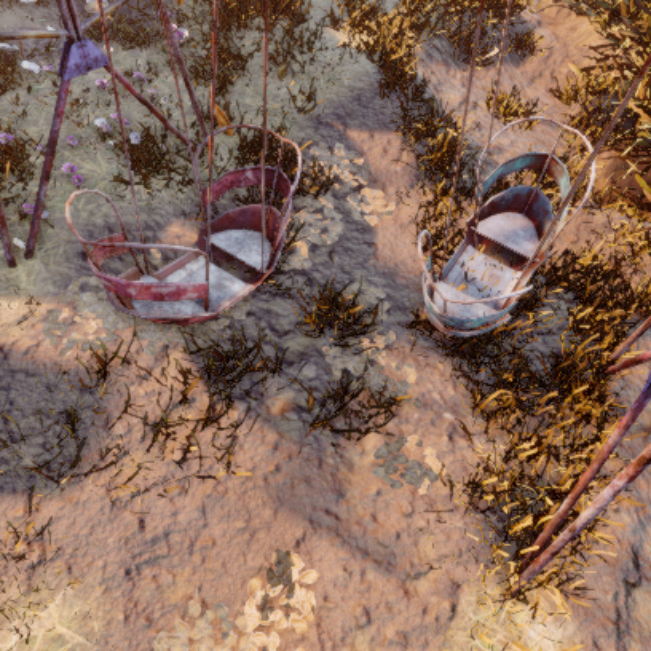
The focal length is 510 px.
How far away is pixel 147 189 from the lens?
6936mm

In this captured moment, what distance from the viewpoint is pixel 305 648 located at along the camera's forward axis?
3807mm

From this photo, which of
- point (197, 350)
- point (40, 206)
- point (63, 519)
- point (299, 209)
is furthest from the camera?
point (299, 209)

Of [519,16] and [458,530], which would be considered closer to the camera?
[458,530]

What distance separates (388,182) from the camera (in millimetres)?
7796

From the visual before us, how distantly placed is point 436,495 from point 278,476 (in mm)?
1506

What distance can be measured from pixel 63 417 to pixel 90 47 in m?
3.59

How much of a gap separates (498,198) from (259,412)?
379 centimetres

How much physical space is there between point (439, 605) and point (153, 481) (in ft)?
8.97

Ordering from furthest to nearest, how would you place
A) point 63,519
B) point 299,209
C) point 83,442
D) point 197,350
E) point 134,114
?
point 134,114, point 299,209, point 197,350, point 83,442, point 63,519

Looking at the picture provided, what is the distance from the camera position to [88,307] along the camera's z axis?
226 inches

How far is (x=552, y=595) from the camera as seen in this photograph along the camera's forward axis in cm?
367

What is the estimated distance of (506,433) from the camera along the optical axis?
5.06 metres

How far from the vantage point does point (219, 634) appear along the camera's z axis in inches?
159

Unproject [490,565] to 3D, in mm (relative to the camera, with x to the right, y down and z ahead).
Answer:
(1441, 2092, 4116)

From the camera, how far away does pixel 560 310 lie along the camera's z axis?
6.13 meters

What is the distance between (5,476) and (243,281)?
9.87 feet

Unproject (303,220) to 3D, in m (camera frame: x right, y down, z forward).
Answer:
(-0.25, -1.38, 7.18)

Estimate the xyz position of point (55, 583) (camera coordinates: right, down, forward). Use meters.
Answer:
(-2.02, 1.97, 3.91)

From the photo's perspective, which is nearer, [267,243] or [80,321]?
[80,321]

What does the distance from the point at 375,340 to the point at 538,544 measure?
9.23ft

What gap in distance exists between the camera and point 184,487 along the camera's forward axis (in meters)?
4.69

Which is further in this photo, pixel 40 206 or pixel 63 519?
pixel 40 206
